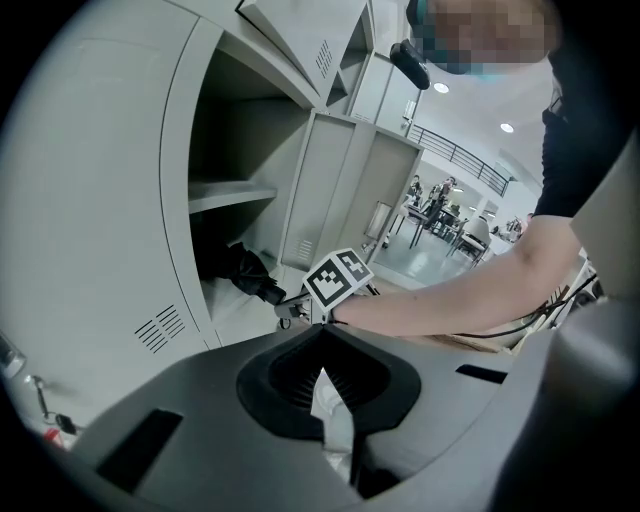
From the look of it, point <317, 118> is 26.1 centimetres from the camera.
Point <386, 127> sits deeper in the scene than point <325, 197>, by 12.6 centimetres.
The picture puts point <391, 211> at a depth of 34.0 centimetres.
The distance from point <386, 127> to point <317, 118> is 41.1 centimetres.
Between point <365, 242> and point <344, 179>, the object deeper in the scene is point <365, 242>.
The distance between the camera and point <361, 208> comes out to 35.0 centimetres.
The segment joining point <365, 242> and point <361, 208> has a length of 9.1 centimetres.
